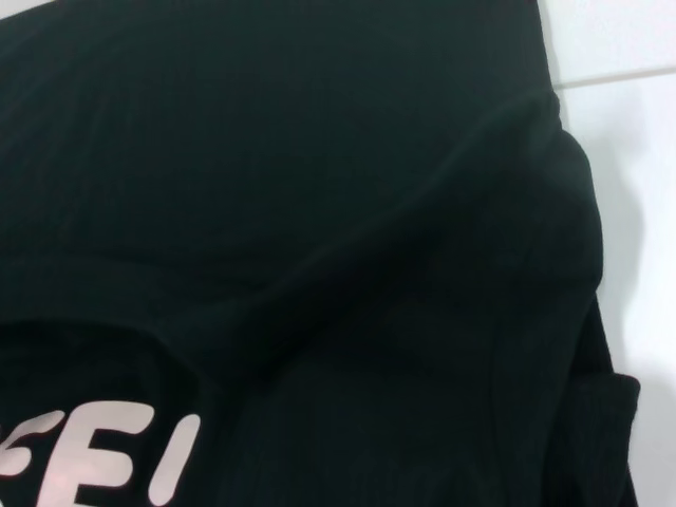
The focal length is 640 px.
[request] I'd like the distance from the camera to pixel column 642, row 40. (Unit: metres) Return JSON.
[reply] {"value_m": 0.299}
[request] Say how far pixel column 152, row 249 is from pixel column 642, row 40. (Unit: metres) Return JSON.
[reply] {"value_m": 0.253}
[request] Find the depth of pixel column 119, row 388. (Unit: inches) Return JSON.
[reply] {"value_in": 10.7}
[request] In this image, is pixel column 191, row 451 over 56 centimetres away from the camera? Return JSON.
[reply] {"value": false}
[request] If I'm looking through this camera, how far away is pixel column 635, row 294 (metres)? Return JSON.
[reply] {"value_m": 0.238}
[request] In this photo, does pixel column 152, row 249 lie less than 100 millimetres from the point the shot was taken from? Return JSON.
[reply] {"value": false}
